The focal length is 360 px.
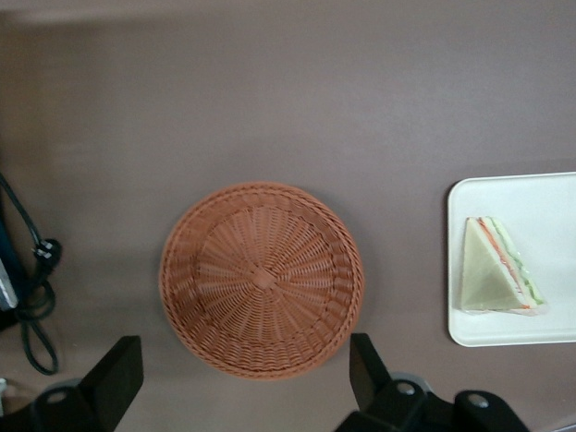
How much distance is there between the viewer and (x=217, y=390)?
1.947 ft

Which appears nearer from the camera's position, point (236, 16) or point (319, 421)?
point (236, 16)

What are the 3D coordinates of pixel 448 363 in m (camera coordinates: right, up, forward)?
(0.260, -0.239, 0.572)

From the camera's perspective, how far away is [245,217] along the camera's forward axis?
547mm

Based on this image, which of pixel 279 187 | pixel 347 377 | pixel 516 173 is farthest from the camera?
pixel 347 377

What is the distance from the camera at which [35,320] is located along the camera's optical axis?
589 mm

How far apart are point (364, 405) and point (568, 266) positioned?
0.586m

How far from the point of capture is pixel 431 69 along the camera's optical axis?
1.719ft

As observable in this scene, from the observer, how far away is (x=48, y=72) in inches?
21.61

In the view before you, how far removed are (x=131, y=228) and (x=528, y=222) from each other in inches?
24.22

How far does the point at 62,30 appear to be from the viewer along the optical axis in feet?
1.775

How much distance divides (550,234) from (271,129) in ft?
1.490

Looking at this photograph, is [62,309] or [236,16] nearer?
[236,16]

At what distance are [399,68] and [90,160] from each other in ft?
1.614

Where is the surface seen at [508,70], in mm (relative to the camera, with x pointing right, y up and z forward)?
(322, 212, 519)

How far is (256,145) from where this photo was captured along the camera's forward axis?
0.546m

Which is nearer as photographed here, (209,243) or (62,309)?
(209,243)

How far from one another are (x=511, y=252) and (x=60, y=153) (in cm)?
71.5

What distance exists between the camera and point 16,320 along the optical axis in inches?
22.72

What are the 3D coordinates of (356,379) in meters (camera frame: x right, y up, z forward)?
(0.026, -0.063, 0.136)

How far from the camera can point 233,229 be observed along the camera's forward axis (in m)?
0.551

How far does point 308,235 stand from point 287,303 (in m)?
0.112

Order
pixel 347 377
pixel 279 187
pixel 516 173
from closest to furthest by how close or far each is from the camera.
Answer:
pixel 279 187 → pixel 516 173 → pixel 347 377
